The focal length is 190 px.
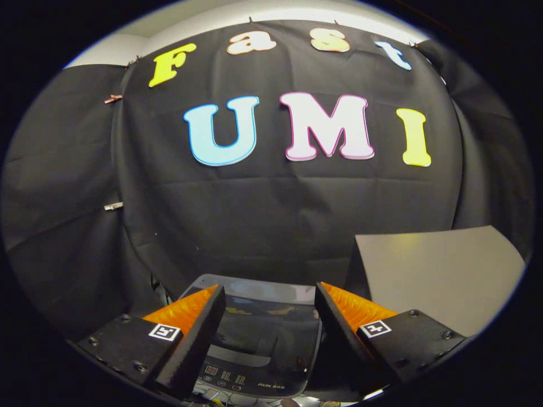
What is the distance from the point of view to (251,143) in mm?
658

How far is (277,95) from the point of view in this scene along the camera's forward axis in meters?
0.598

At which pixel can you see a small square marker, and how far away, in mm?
(165, 332), 57 mm

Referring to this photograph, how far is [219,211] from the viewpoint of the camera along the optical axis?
2.436 feet

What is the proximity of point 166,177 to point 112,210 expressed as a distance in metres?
0.402

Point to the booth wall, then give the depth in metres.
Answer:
(266,215), 0.724 metres

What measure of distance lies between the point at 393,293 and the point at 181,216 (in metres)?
0.825

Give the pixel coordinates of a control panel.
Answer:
(237, 380)

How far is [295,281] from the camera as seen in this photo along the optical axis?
78.9cm

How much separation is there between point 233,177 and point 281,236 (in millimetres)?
333

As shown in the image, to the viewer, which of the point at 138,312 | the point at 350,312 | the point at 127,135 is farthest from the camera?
the point at 138,312

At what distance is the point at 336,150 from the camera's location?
0.630 meters

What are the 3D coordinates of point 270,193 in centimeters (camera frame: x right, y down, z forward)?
(-0.3, -4.6, 69.9)

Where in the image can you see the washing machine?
(257, 333)

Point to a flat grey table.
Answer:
(441, 277)

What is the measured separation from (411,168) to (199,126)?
0.890 m

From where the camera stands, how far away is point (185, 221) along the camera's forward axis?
2.537 feet

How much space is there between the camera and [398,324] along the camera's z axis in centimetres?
5.7

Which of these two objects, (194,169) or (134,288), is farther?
(134,288)

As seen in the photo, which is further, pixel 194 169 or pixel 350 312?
pixel 194 169

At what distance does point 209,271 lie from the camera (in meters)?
0.831

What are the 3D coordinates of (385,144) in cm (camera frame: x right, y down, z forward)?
(44.5, -27.2, 59.4)
